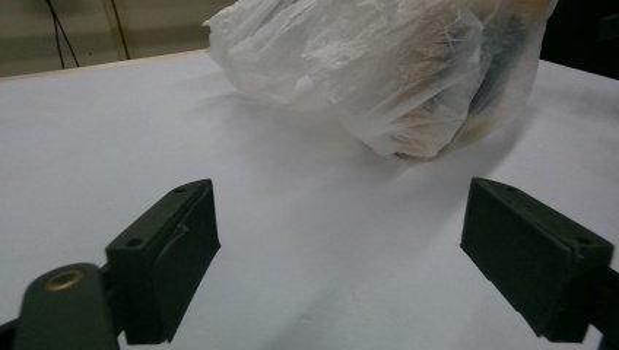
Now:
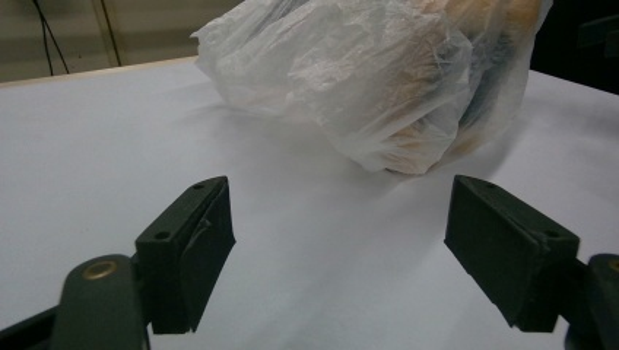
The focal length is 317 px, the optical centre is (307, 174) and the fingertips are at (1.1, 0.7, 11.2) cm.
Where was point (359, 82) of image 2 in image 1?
[372, 60]
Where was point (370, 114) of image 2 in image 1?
[382, 92]
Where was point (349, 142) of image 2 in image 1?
[362, 121]
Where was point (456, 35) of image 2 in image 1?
[467, 15]
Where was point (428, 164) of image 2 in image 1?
[438, 146]
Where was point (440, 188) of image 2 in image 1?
[450, 174]
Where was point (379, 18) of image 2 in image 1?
out of view
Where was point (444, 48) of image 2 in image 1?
[455, 27]
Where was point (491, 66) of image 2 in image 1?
[501, 50]
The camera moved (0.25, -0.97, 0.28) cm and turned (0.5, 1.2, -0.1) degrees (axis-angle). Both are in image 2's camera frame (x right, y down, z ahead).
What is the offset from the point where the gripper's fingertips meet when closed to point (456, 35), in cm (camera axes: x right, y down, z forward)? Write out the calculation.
Match in image 1: (467, 15)
Lens distortion: small
With the camera's turn undone = (467, 15) rotated by (-0.5, -1.2, 0.1) degrees = (458, 20)
Parallax in y = 20 − 35 = -15 px
Pixels from centre = 20 − 174 = -154 px
Depth = (focal length × move down − pixels from centre × move ahead) ÷ parallax = (317 × (-0.97) − (-154) × 0.28) ÷ (-15) = (-307.49 − (-43.12)) ÷ (-15) = -264.37 ÷ (-15) = 17.6 cm
Right of the camera = (x − centre x) × depth ÷ focal length = (456 − 307) × 17.6 ÷ 317 = 8.3 cm
Down from the camera = (y − centre y) × depth ÷ focal length = (35 − 174) × 17.6 ÷ 317 = -7.7 cm
From the fingertips = (right, down, depth) − fingertips = (8.3, -7.7, 17.6) − (1.1, 0.7, 11.2) = (7.2, -8.4, 6.4) cm
Between the fingers? no
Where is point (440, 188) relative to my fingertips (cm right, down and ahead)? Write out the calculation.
Match in image 1: (450, 174)
Lens distortion: small, but the point shifts too little to triangulate reliably
Depth ≈ 25.4 cm
Right of the camera = (x − centre x) × depth ÷ focal length = (440 − 307) × 25.4 ÷ 317 = 10.7 cm
Down from the camera = (y − centre y) × depth ÷ focal length = (188 − 174) × 25.4 ÷ 317 = 1.1 cm
From the fingertips = (right, down, depth) − fingertips = (10.7, 1.1, 25.4) − (1.1, 0.7, 11.2) = (9.6, 0.4, 14.2) cm
Between the fingers? no
